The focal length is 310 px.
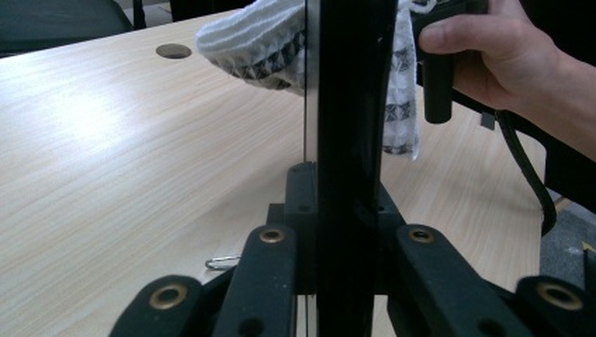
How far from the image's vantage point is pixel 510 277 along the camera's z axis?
0.885 feet

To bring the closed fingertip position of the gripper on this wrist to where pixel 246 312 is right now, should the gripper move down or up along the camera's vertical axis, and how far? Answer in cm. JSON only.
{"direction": "down", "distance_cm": 1.7}

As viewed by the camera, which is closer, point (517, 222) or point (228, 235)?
point (228, 235)

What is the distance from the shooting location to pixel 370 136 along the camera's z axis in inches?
2.42

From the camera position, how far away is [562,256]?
112.4 cm

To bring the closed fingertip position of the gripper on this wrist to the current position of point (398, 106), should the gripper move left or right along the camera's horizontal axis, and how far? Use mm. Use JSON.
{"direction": "right", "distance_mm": 63}

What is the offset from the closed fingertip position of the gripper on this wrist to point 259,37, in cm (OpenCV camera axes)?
(-3.4, -9.1, 7.9)

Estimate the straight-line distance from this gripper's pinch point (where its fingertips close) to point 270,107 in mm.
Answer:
294

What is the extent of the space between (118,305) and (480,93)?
1.032ft

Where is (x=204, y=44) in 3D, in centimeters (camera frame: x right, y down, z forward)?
(-6.3, -8.3, 20.3)

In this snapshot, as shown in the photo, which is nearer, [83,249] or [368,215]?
[368,215]

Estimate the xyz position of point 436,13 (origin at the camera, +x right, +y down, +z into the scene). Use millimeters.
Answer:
(94, -106, 206)

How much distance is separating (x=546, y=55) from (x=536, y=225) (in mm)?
199

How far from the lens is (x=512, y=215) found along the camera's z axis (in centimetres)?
32.7

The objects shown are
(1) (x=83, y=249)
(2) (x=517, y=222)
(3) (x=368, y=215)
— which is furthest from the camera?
(2) (x=517, y=222)

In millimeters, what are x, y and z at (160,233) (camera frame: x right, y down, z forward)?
(-108, 51, 238)

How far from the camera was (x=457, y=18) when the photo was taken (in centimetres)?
19.4

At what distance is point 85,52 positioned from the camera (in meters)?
0.401

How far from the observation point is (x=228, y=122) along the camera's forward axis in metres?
0.353

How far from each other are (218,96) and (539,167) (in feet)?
1.419

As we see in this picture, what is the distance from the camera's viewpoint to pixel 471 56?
241 mm

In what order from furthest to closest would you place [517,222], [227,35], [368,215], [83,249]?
[517,222] > [83,249] > [227,35] > [368,215]

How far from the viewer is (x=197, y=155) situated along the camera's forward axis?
30.6cm

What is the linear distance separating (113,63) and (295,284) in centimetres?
44.1

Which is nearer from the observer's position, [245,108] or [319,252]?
[319,252]

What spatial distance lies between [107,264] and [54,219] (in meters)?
0.061

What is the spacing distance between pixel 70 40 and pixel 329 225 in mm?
1095
